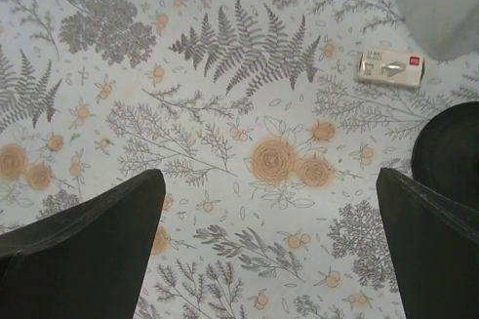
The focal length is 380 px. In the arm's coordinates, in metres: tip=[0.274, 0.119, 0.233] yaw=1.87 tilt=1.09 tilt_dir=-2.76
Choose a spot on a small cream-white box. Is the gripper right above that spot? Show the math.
Small cream-white box: pixel (382, 66)
Where the gripper would land: (309, 194)
Offset right in the picture ≈ 0.070 m
Offset up in the picture ≈ 0.114 m
Picture right, in the arm's axes = (cos(yaw), sin(yaw)) = (cos(1.87), sin(1.87)) = (-0.295, 0.956)
Picture up, in the arm's axes = (-sin(yaw), cos(yaw)) = (-0.956, -0.295)
Move = offset right × picture right + offset up × picture up = 0.070 × (-0.295, 0.956) + 0.114 × (-0.956, -0.295) = (-0.130, 0.033) m
Goal = tip + move = (0.274, 0.119) + (-0.130, 0.033) = (0.144, 0.152) m
Distance to move = √((-0.130)² + 0.033²) = 0.134 m
Lined up (within 0.02 m)? 0.134 ≥ 0.02, so no
